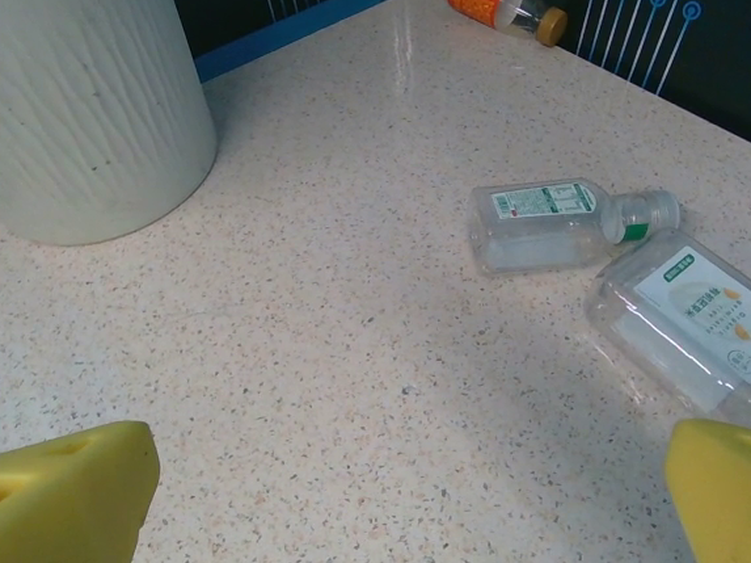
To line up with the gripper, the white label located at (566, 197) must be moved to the left in this image.
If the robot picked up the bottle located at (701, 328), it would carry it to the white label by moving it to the left in the frame.
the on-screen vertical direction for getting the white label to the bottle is down
